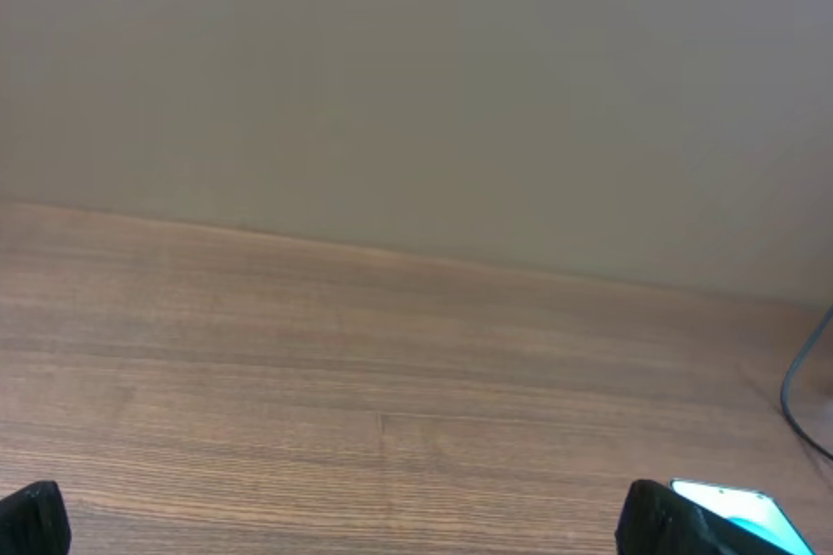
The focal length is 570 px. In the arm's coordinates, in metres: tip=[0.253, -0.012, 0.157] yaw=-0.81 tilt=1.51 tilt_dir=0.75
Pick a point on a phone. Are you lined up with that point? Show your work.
Phone: at (749, 508)
Where the gripper would land if lowered vertically: below the image
Error right in the image ~ 0.287 m
Error up in the image ~ 0.182 m
Image right, in the arm's axes = (cos(yaw), sin(yaw)) = (cos(-0.81), sin(-0.81)) = (0.689, -0.724)
Image up, in the arm's axes = (-sin(yaw), cos(yaw)) = (0.724, 0.689)
Move = error right * image right + error up * image up = 0.287 * (0.689, -0.724) + 0.182 * (0.724, 0.689) = (0.330, -0.082) m
New position = tip + move = (0.253, -0.012) + (0.330, -0.082) = (0.583, -0.094) m
Distance to move = sqrt(0.330**2 + (-0.082)**2) = 0.340 m
Lined up (within 0.02 m)? 0.340 >= 0.02, so no
